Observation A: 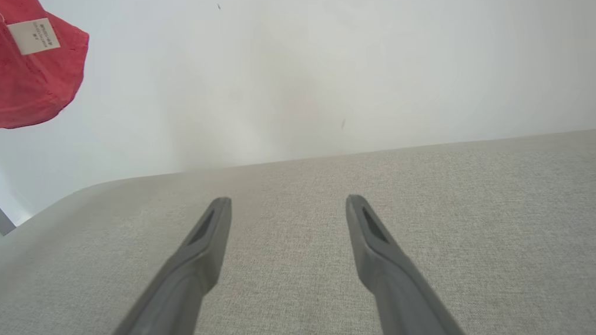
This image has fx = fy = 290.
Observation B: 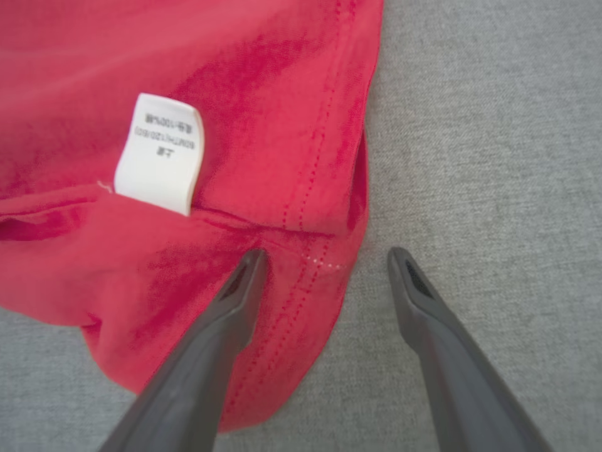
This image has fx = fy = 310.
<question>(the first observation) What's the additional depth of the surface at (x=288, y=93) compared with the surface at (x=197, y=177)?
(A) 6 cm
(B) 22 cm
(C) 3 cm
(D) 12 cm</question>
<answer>D</answer>
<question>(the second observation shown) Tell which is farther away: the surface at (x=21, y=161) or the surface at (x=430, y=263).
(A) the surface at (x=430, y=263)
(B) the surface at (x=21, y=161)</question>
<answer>B</answer>
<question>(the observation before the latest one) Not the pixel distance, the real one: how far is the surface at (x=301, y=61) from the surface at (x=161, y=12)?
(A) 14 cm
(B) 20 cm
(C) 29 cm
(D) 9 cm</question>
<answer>C</answer>
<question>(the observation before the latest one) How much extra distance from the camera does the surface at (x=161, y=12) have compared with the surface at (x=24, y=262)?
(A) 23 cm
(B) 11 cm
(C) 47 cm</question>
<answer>A</answer>
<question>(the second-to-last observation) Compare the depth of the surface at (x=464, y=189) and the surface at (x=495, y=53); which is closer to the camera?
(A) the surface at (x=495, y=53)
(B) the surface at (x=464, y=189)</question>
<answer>B</answer>
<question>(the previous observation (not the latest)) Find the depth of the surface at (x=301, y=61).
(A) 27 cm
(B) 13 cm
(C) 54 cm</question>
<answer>C</answer>
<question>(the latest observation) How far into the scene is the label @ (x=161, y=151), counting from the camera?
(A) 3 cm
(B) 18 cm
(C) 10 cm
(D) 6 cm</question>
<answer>C</answer>
